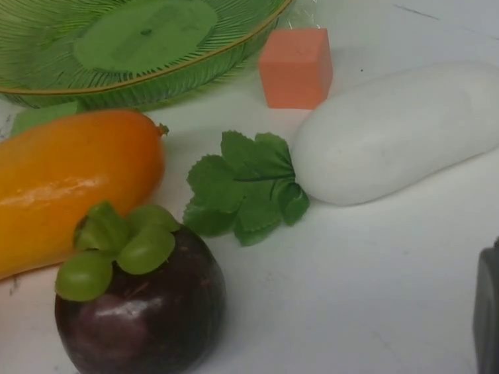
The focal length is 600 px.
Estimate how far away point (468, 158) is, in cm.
31.8
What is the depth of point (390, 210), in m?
0.301
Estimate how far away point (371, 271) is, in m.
0.275
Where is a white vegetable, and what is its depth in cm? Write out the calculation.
Pixel: (408, 128)
Endpoints: (385, 77), (427, 176)
Size in the image = sqrt((427 - 385)^2 + (176 - 77)^2) = 108 px
Physical size ≈ 5.5 cm
Depth = focal length * physical size / size in the image = 600 * 5.5 / 108 = 30.6 cm
